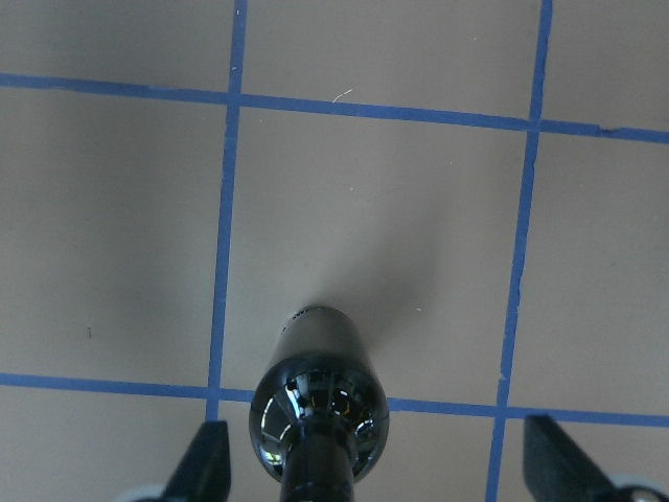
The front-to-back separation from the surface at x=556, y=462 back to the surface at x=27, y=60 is 25 centimetres.
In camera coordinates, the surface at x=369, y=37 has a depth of 38 centimetres.
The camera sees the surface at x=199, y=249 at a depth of 39 centimetres.
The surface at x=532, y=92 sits 39 centimetres from the camera.
